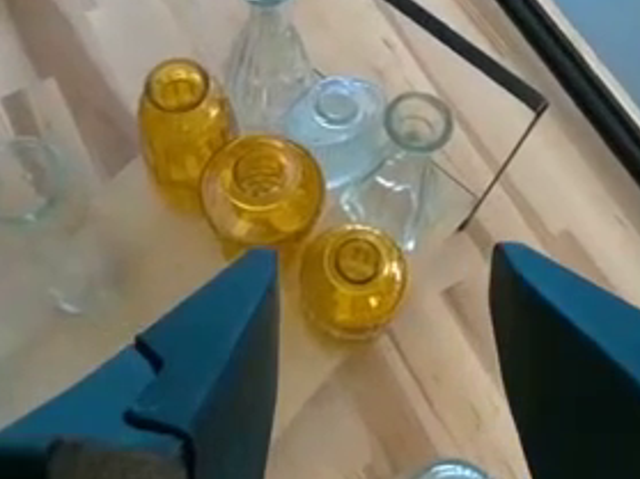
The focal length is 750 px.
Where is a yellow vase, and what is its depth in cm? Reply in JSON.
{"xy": [189, 124], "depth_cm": 42.6}
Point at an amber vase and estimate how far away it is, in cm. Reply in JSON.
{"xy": [264, 193], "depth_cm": 41.3}
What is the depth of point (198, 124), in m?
0.430
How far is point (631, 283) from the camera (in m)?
0.546
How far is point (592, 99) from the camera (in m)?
0.597
